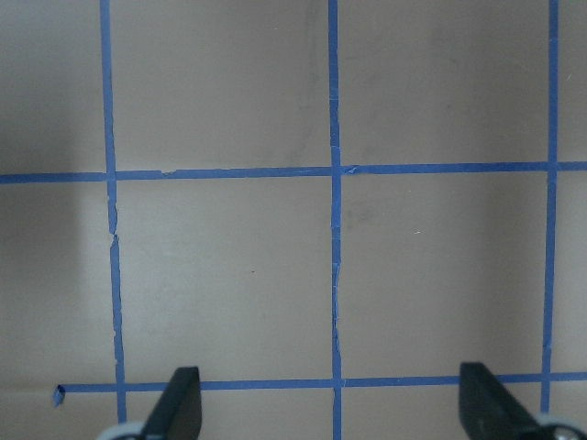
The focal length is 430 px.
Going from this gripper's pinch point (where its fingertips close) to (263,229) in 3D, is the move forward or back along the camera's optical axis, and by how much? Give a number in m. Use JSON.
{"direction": "forward", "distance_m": 0.306}

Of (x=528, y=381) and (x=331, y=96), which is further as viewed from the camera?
(x=528, y=381)

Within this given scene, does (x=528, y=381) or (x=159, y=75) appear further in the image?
(x=528, y=381)

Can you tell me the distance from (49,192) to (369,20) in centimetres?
38.8

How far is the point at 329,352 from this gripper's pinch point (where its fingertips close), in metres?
0.332

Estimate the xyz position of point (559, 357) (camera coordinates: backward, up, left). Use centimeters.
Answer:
(-48.2, -15.5, -30.0)

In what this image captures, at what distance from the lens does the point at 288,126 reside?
0.457m

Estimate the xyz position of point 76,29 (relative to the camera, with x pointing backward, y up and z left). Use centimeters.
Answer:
(-44.5, 20.1, 22.9)

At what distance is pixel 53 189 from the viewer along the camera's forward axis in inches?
18.10

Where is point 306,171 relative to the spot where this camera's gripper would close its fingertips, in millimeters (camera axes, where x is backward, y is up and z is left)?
(-301, 111, -1)

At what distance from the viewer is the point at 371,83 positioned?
1.488 ft

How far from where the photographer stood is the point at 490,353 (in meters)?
0.481

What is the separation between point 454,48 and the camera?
17.74 inches

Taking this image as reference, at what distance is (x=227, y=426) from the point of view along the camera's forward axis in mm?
486

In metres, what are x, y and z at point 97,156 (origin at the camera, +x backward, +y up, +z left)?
(-0.457, 0.070, 0.212)

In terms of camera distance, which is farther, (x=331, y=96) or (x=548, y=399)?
(x=548, y=399)

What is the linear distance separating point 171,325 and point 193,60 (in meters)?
0.289

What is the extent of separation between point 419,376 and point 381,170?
23.6cm

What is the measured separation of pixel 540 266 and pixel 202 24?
1.481ft

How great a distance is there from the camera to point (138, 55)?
448mm

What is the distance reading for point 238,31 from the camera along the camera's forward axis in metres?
0.447

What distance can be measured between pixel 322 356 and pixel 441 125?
28.6 centimetres

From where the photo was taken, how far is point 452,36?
17.70 inches

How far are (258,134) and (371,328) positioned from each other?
0.814 ft

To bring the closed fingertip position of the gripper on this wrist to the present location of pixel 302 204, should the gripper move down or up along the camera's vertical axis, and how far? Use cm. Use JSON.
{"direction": "up", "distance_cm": 7.6}
